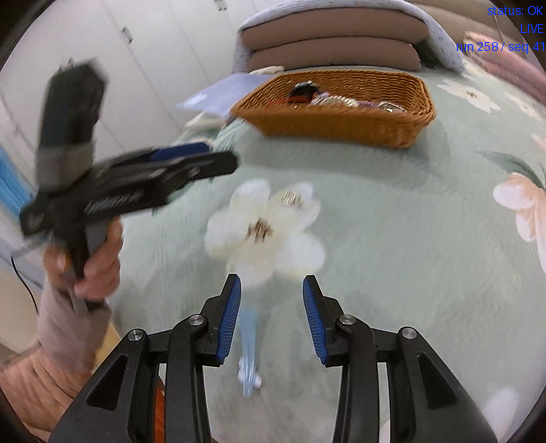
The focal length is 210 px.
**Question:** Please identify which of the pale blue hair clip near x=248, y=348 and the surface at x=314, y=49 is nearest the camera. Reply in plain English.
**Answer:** The closer one is the pale blue hair clip near x=248, y=348.

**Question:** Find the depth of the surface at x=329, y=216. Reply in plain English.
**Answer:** Roughly 7.7 in.

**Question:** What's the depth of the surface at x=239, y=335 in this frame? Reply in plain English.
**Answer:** I'd estimate 6.1 in.

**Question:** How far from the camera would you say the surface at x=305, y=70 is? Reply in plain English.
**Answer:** About 20.8 in from the camera.

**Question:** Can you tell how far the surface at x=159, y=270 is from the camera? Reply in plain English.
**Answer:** Looks like 8.9 in.

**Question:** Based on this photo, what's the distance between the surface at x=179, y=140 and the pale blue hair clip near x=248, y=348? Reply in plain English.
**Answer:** Close to 19.6 in.

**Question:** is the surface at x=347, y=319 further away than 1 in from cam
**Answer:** Yes.

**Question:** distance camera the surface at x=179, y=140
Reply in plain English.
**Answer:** Close to 18.3 in.

